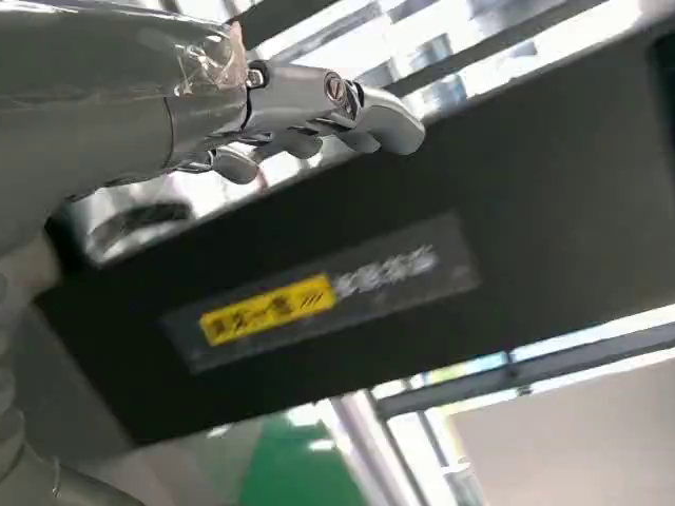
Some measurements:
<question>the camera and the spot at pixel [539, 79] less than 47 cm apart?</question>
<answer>yes</answer>
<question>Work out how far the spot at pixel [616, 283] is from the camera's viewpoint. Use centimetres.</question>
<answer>24.9 cm</answer>
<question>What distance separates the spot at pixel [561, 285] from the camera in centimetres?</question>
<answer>25.2 cm</answer>
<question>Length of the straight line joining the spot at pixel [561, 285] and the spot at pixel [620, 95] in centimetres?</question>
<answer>9.6 cm</answer>
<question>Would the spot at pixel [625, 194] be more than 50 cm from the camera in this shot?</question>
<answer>no</answer>
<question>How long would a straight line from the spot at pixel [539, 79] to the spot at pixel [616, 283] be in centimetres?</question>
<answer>11.4 cm</answer>
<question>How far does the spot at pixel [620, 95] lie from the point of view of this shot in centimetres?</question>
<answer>22.0 cm</answer>
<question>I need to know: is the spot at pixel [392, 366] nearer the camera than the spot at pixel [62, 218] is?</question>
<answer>yes</answer>
